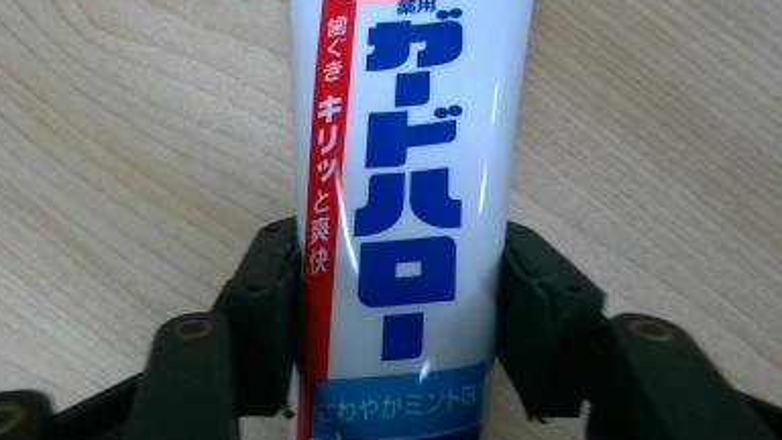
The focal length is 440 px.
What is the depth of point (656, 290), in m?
0.107
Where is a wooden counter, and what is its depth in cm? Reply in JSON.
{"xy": [74, 133], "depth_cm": 11.7}
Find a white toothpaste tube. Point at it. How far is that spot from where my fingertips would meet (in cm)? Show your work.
Where the fingertips would meet: at (388, 249), depth ≈ 11.2 cm
White toothpaste tube: at (412, 174), depth ≈ 8.4 cm
Forward = object depth - fingertip depth = 8.4 - 11.2 = -2.8 cm
Right of the fingertips ≈ 0.2 cm
Down from the fingertips ≈ -1.6 cm
Distance = √(forward² + right² + down²) = √((-2.8)² + 0.2² + (-1.6)²) = 3.2 cm
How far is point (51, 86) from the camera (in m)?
0.118
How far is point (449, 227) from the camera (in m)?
0.081
